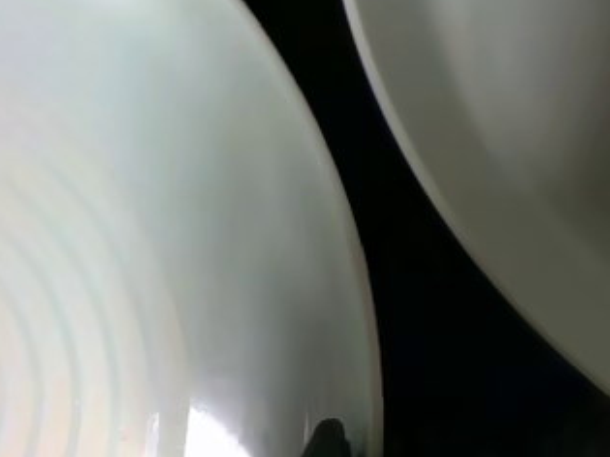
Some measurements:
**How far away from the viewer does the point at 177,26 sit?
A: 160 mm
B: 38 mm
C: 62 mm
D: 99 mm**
D

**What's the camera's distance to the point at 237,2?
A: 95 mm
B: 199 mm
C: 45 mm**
A

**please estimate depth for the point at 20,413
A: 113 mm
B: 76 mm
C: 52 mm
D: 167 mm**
A

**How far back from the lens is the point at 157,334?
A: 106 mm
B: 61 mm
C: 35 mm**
A

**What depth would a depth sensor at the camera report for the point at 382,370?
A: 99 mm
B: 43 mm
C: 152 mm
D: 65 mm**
A

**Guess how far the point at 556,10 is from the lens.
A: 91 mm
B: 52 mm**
A

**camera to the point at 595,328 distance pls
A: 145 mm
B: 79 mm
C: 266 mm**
B

